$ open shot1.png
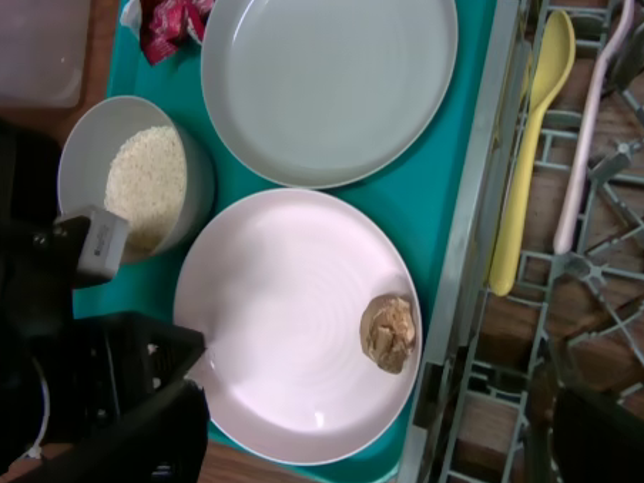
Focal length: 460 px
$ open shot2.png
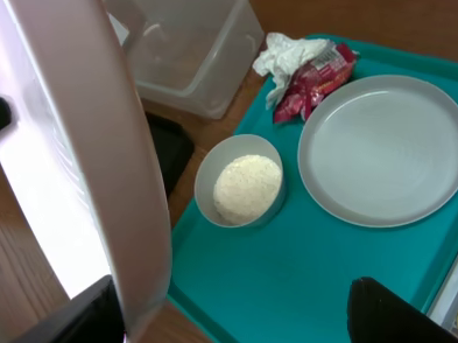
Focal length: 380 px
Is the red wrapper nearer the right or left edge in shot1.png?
left
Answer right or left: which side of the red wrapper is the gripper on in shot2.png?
left
